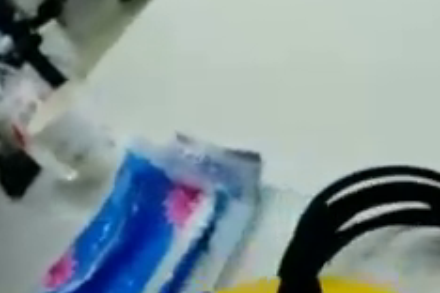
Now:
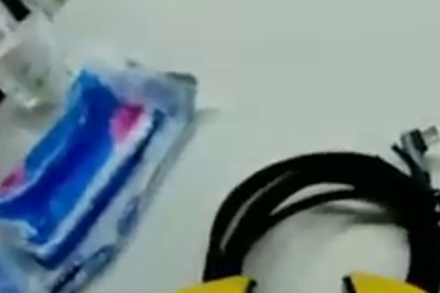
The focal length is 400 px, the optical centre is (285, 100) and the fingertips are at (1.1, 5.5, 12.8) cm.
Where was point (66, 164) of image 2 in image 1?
[122, 254]
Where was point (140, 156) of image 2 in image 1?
[205, 245]
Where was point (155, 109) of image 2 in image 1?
[216, 190]
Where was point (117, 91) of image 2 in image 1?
[170, 172]
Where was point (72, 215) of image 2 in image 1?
out of view
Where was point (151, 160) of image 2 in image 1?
[218, 249]
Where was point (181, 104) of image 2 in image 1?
[245, 184]
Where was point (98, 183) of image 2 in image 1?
[161, 274]
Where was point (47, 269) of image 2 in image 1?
out of view
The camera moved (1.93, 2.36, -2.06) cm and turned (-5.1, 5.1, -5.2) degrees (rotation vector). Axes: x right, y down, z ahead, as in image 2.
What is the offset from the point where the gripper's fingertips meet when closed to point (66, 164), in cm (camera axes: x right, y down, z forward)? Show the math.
Same point in image 1: (122, 254)
Lens distortion: too large to triangulate
Estimated depth ≈ 23.8 cm
Right of the camera ≈ -14.7 cm
Down from the camera ≈ 4.3 cm
From the fingertips = (right, down, depth) − fingertips = (-14.7, 4.3, 23.8) − (1.1, 5.5, 12.8) = (-15.8, -1.2, 11.0) cm
Would closing now pinch that exact spot? no
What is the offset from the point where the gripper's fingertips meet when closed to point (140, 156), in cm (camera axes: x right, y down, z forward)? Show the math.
Same point in image 1: (205, 245)
Lens distortion: too large to triangulate
Estimated depth ≈ 24.2 cm
Right of the camera ≈ -9.3 cm
Down from the camera ≈ 3.6 cm
From the fingertips = (right, down, depth) − fingertips = (-9.3, 3.6, 24.2) − (1.1, 5.5, 12.8) = (-10.4, -1.9, 11.4) cm
Would closing now pinch that exact spot? no
